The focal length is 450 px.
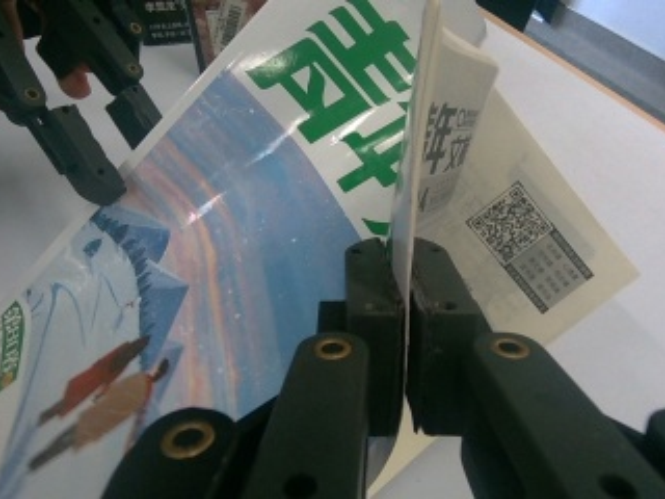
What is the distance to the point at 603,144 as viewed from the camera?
14.28 inches

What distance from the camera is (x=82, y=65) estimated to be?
0.222m

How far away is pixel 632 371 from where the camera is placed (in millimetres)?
247

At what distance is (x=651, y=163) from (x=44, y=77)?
50.8 centimetres

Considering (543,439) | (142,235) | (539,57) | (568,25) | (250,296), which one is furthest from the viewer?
(568,25)

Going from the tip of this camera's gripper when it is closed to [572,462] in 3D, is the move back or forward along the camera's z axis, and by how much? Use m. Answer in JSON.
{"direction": "back", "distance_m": 0.064}

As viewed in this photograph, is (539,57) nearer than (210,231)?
No

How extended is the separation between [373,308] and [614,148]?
1.213 feet

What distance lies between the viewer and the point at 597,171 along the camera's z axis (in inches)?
13.47

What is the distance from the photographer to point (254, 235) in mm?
194

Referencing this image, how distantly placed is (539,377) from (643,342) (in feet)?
0.825

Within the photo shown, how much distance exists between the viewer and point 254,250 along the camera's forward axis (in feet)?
0.631

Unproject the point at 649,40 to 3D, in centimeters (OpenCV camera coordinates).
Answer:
(109.9, -72.5, 150.3)

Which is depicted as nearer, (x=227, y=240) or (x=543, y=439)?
(x=543, y=439)

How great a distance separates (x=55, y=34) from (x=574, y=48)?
1904 millimetres

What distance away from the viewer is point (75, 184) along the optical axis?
19.5 centimetres

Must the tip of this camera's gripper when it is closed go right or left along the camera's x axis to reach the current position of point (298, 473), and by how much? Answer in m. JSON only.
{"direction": "left", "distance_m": 0.018}

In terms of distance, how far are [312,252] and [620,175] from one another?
285 mm

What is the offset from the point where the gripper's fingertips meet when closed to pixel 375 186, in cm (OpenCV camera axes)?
(0.4, -3.3, 7.7)

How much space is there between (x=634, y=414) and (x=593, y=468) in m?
0.237

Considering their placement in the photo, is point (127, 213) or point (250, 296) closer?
point (250, 296)

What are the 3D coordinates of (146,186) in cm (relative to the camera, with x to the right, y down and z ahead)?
(-8.4, -2.9, 20.9)

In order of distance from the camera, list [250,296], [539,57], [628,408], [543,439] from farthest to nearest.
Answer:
[539,57]
[628,408]
[250,296]
[543,439]

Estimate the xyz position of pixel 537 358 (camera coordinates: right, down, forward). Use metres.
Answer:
(0.031, 0.017, 0.067)

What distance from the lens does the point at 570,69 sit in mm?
428

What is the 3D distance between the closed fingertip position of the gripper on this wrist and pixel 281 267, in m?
0.083

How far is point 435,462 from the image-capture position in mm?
218
